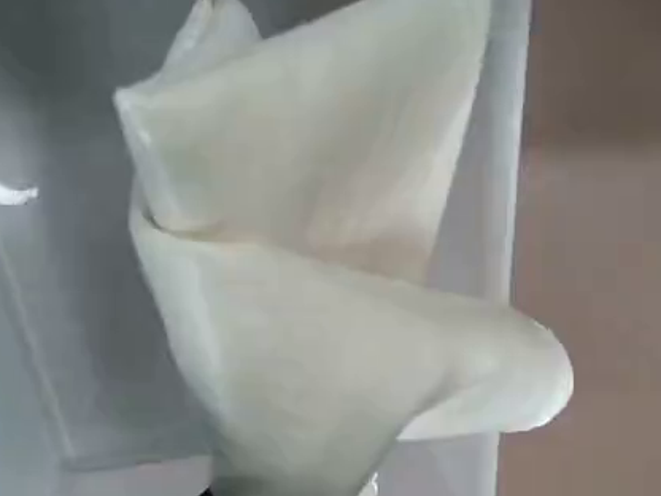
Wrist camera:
### Point to the cream-colored tablecloth.
(321, 301)

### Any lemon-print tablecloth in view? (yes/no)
No.

